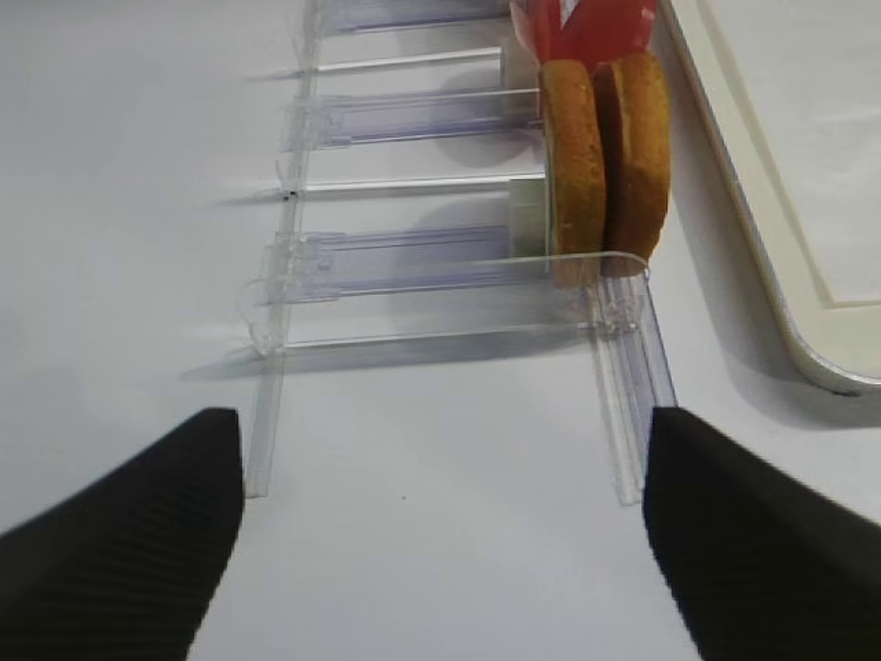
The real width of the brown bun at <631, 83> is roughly 2.4 centimeters.
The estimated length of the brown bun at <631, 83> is 8.0 centimeters.
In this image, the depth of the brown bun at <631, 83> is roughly 26.4 centimeters.
